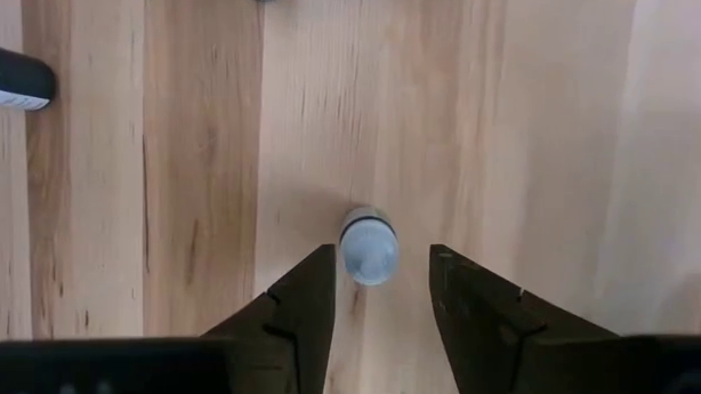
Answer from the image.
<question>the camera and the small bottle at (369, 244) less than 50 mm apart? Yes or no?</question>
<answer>No</answer>
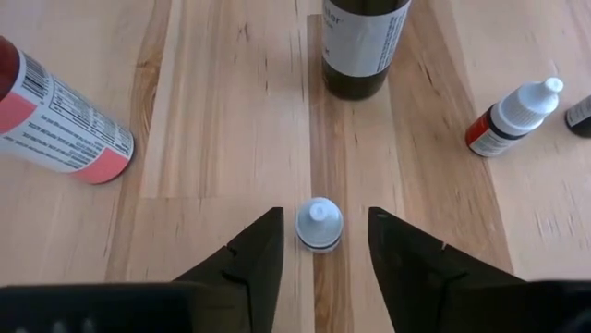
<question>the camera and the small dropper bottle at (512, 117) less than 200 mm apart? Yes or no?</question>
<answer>Yes</answer>
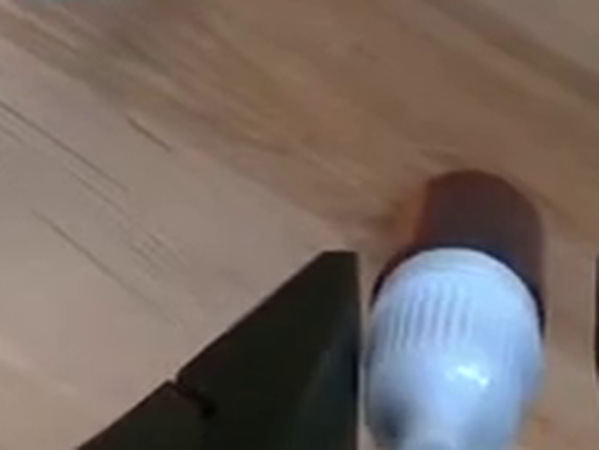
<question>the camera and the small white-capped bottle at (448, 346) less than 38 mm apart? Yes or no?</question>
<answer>No</answer>
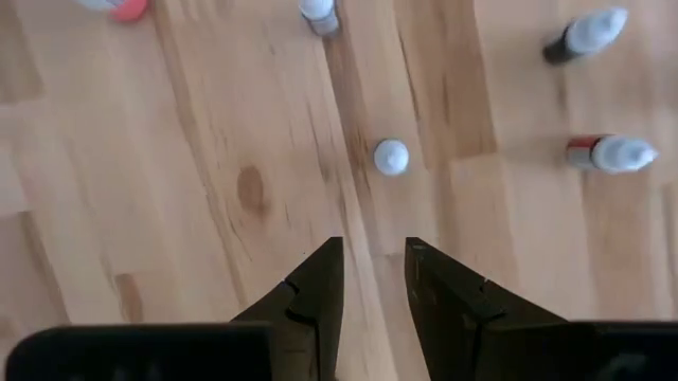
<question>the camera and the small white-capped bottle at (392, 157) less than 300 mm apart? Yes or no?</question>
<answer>Yes</answer>
